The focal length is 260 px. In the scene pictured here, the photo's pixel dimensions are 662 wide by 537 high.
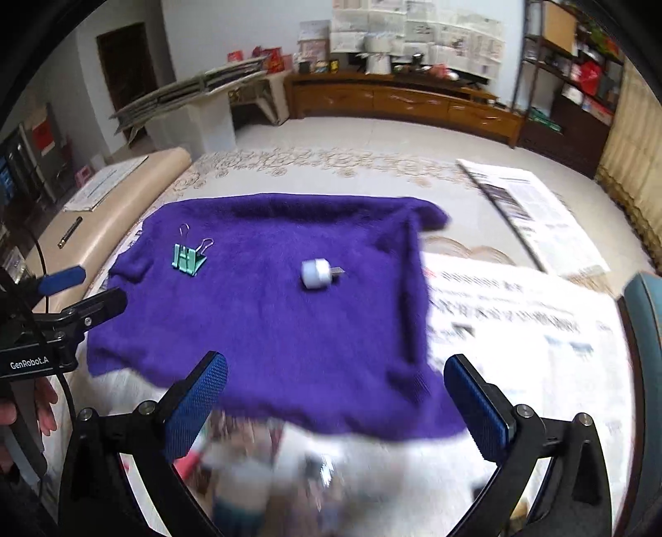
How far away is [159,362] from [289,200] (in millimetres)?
210

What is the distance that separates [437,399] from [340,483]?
3.58 inches

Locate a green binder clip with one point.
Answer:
(188, 260)

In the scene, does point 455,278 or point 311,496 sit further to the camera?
point 455,278

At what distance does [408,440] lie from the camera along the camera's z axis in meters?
0.148

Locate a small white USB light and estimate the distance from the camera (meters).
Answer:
[315, 274], 0.218 meters

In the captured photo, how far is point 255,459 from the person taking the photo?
0.149 meters

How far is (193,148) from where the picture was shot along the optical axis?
1219mm

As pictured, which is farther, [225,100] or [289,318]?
[225,100]

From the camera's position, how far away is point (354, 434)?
0.159 m

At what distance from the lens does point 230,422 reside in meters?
0.166

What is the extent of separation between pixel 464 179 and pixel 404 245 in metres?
0.226

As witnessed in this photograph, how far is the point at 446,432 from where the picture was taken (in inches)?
5.92

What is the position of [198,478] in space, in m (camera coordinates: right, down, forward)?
(-0.109, 0.156, 0.134)

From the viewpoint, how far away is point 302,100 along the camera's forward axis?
5.273 ft

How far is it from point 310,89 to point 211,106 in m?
0.833

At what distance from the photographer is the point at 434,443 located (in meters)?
0.151

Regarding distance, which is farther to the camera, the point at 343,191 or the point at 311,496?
the point at 343,191

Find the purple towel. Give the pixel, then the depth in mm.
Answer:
(290,331), 208 mm

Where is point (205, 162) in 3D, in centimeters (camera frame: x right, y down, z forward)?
(-27.3, -25.1, 44.4)
